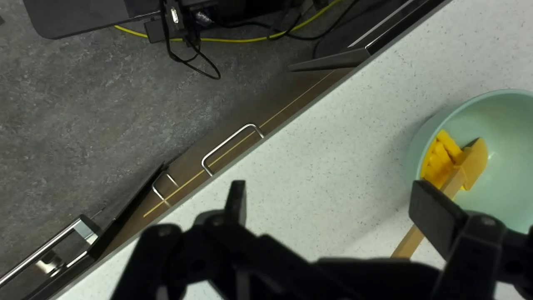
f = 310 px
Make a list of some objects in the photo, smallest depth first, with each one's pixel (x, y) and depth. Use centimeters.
1. light green bowl: [504, 118]; 35.2 cm
2. wooden spatula: [469, 165]; 35.5 cm
3. yellow food piece: [452, 149]; 36.9 cm
4. yellow food piece: [434, 162]; 37.2 cm
5. yellow food piece: [439, 150]; 37.2 cm

